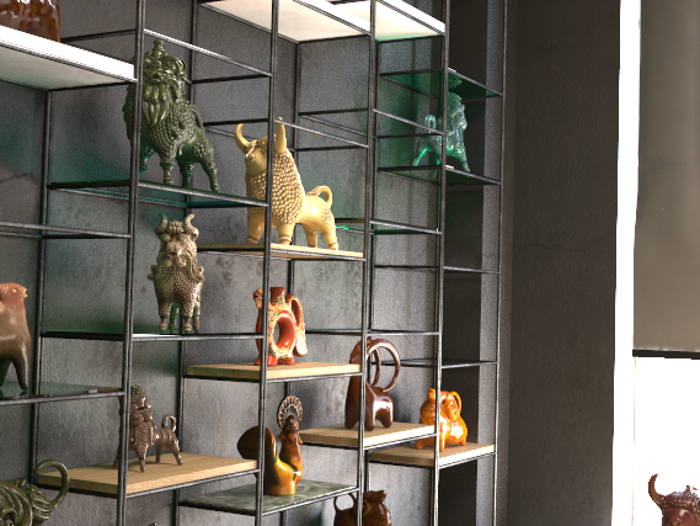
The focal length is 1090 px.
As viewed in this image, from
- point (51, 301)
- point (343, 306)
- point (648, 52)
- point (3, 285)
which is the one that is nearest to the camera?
point (3, 285)

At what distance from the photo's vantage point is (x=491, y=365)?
4.22 m

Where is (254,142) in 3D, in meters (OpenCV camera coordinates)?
(-0.26, -0.33, 2.97)

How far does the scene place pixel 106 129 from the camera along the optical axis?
2.69 m

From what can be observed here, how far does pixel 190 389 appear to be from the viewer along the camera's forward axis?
9.72 feet

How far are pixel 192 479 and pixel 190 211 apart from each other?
750 millimetres

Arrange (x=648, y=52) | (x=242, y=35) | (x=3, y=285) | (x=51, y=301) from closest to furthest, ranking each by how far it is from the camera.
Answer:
(x=3, y=285) → (x=51, y=301) → (x=242, y=35) → (x=648, y=52)

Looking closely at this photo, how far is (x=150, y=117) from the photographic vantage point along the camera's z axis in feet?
8.29

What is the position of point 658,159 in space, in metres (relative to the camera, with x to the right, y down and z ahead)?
(1.18, -0.40, 4.11)

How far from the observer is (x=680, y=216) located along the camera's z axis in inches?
159

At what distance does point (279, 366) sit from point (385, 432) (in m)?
0.53

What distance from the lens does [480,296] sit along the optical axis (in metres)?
4.14

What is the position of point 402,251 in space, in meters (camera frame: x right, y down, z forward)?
(0.19, -0.04, 3.98)

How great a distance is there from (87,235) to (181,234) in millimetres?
225

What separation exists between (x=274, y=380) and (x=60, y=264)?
622 millimetres

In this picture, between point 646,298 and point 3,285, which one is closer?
point 3,285

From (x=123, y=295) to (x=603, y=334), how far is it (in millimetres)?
2124

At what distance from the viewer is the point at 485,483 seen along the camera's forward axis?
4180 mm

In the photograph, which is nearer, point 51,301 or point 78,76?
point 78,76

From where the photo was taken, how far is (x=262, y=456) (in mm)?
2785

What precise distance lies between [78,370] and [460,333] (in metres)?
1.90

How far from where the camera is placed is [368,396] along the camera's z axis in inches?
134

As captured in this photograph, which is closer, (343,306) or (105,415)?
(105,415)
